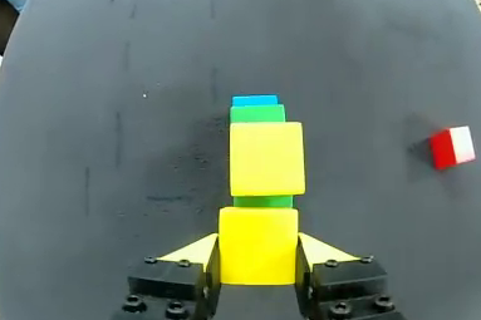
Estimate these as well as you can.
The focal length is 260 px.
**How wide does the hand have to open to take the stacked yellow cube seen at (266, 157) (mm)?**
30

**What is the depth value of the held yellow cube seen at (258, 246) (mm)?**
102

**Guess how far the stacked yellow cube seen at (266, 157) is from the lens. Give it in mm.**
108

